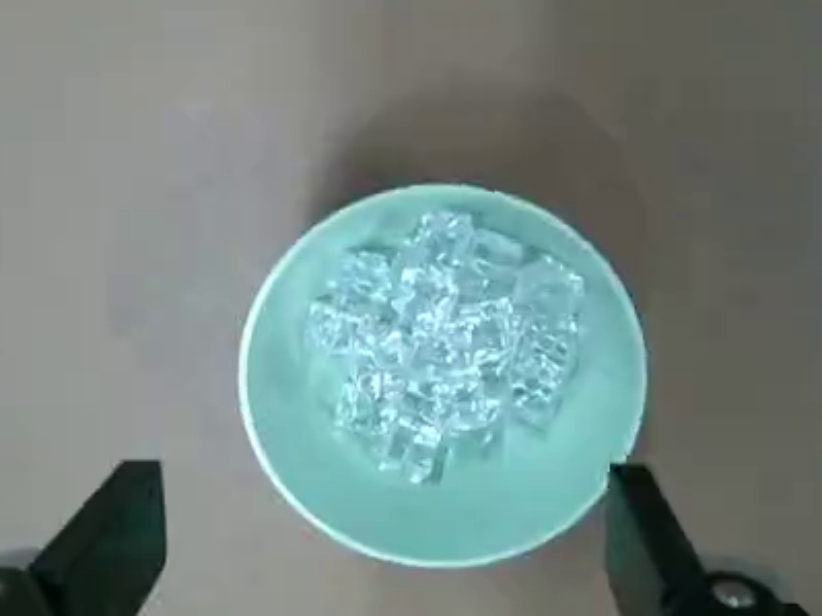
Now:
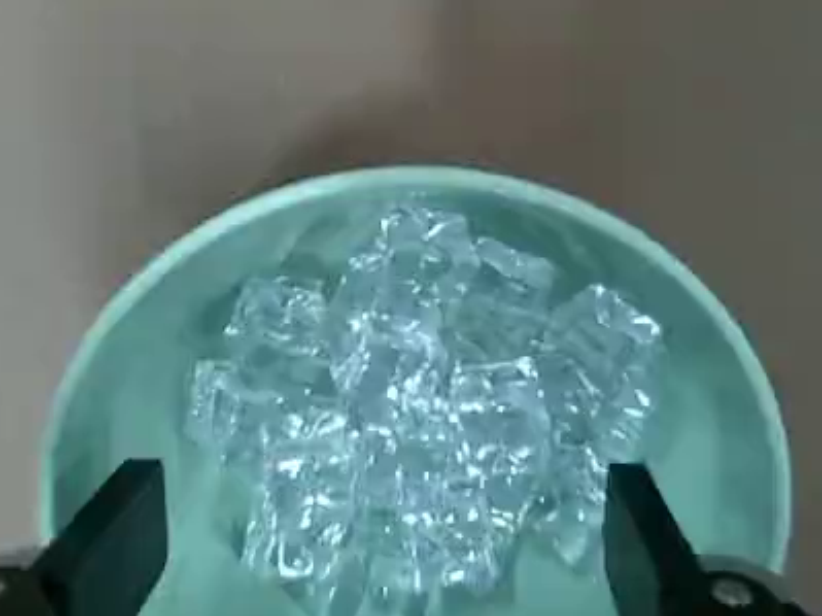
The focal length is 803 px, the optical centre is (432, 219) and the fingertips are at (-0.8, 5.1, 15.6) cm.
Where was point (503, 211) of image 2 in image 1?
[492, 211]
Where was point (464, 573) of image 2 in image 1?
[470, 434]
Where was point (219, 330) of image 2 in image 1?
[327, 280]
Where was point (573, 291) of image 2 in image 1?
[533, 258]
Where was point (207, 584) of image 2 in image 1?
[315, 434]
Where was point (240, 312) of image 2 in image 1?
[340, 268]
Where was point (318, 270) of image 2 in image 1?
[385, 245]
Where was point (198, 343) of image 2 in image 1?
[315, 285]
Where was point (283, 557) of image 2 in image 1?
[359, 422]
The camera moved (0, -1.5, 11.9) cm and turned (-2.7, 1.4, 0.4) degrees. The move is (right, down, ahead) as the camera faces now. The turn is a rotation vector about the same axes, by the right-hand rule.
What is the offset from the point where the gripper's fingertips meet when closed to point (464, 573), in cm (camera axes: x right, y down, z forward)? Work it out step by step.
In image 1: (470, 434)
Lens distortion: small
Without the rotation = (470, 434) rotated by (2.7, -1.4, -0.4) degrees = (451, 394)
Shift in y = 394 - 573 = -179 px
Pixels from centre = 394 - 219 = 175 px
Depth = (focal length * move down - pixels from centre * move ahead) / shift = (803 * (-1.5) - 175 * 11.9) / (-179) = (-1204.5 - 2082.5) / (-179) = -3287 / (-179) = 18.4 cm
Right of the camera = (x - centre x) * depth / focal length = (464 - 432) * 18.4 / 803 = 0.7 cm
Down from the camera = (y - centre y) * depth / focal length = (573 - 219) * 18.4 / 803 = 8.1 cm
From the fingertips = (right, down, depth) - fingertips = (0.7, 8.1, 18.4) - (-0.8, 5.1, 15.6) = (1.5, 3.0, 2.8) cm
Is that point where the fingertips would close? no
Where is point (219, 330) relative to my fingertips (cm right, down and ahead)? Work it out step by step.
In image 1: (327, 280)
Lens distortion: small
Without the rotation = (327, 280) rotated by (2.7, -1.4, -0.4) degrees = (308, 243)
Shift in x = 308 - 219 = 89 px
Pixels from centre = 308 - 432 = -124 px
Depth = (focal length * move right - pixels from centre * move ahead) / shift = (803 * 0 - (-124) * 11.9) / 89 = (0 - (-1475.6)) / 89 = 1475.6 / 89 = 16.6 cm
Right of the camera = (x - centre x) * depth / focal length = (219 - 432) * 16.6 / 803 = -4.4 cm
Down from the camera = (y - centre y) * depth / focal length = (330 - 219) * 16.6 / 803 = 2.3 cm
From the fingertips = (right, down, depth) - fingertips = (-4.4, 2.3, 16.6) - (-0.8, 5.1, 15.6) = (-3.6, -2.8, 1.0) cm
Is that point where the fingertips would close? no
